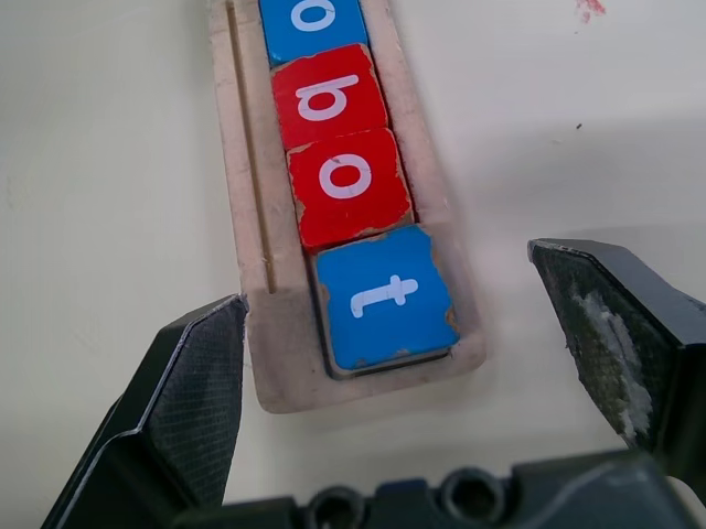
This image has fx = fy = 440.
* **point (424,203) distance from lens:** 111 mm
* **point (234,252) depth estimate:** 117 mm
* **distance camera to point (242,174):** 117 mm
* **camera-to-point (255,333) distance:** 103 mm
